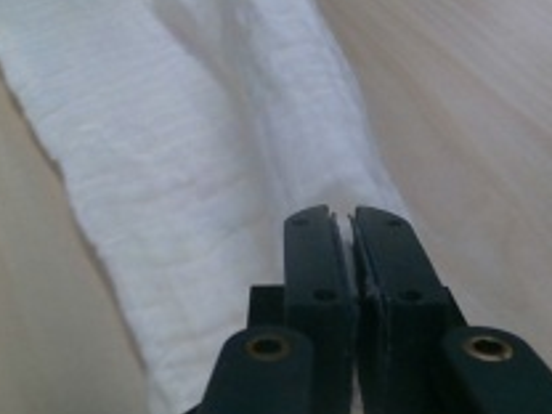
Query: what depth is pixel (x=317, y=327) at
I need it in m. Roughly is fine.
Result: about 0.08 metres
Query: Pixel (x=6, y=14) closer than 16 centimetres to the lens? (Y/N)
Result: N
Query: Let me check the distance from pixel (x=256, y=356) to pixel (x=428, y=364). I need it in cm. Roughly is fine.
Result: about 2 centimetres
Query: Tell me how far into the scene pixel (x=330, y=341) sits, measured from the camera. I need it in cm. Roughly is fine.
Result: about 8 centimetres
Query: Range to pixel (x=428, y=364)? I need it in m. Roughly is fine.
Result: about 0.07 metres
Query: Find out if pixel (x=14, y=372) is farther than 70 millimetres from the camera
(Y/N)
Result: Y
